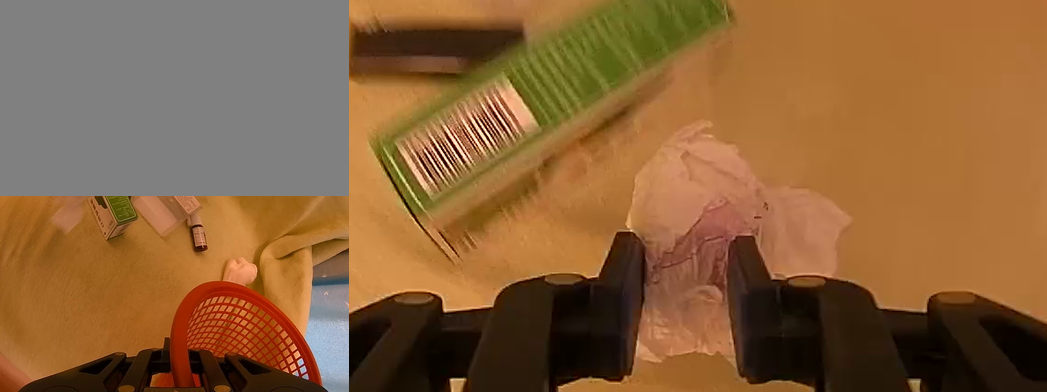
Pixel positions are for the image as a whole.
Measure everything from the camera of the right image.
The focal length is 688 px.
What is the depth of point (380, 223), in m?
0.21
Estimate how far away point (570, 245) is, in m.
0.23
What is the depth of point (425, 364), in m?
0.08
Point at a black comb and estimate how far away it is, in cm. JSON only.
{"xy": [429, 49], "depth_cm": 22.9}
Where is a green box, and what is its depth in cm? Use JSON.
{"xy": [559, 88], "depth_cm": 18.5}
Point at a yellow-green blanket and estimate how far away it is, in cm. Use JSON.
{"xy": [890, 71], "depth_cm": 27.5}
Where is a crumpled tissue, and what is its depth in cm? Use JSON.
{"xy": [707, 226], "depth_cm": 14.3}
